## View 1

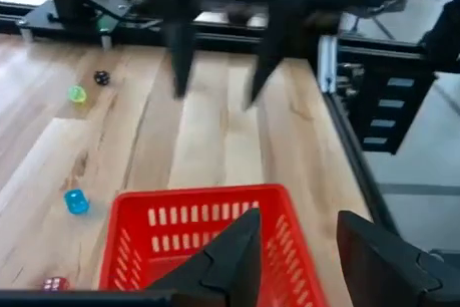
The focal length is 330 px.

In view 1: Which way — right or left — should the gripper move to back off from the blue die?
Right.
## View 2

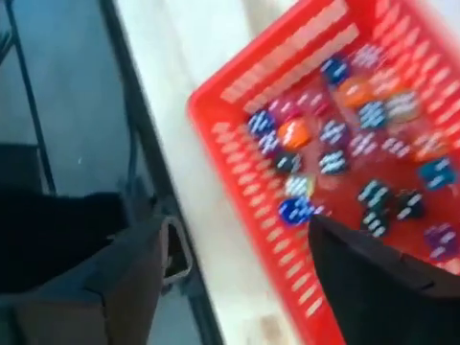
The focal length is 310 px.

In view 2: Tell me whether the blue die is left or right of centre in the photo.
Right.
